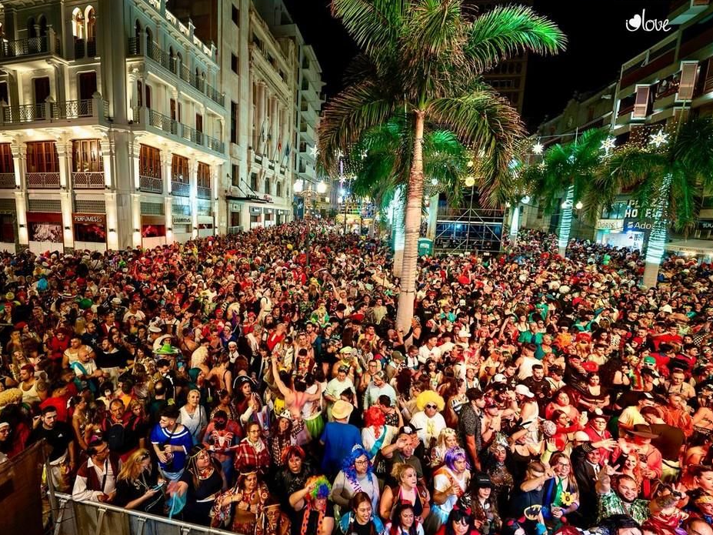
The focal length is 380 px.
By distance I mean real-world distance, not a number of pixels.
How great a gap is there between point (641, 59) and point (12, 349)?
52123 mm

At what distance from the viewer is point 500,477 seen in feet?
14.0

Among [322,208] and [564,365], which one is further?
[322,208]

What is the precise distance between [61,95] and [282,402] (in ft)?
80.7

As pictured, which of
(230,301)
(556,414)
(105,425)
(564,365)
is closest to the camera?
(105,425)

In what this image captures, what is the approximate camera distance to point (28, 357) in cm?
582

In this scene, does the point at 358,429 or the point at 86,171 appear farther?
the point at 86,171

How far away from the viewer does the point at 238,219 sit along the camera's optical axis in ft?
117

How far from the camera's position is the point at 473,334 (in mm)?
9399

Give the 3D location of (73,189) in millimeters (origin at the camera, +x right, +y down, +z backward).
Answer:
(-16598, -4560, -20404)

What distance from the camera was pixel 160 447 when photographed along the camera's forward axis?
4.04m

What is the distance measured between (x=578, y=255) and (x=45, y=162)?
3290 centimetres

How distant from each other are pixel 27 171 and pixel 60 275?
14.0 m

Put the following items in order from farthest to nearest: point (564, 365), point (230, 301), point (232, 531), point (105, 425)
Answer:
point (230, 301)
point (564, 365)
point (105, 425)
point (232, 531)

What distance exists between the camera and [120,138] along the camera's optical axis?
65.4 ft

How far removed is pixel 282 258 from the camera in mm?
18364

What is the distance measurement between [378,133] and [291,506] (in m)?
12.9

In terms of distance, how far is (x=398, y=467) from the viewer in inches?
148

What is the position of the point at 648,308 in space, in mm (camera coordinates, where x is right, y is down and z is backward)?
(8051, 1146, -11653)

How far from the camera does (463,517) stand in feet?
10.9

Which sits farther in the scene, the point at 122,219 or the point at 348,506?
the point at 122,219

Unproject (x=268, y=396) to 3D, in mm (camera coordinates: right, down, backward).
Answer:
(-1342, 1928, -5521)

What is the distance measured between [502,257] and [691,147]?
8929mm
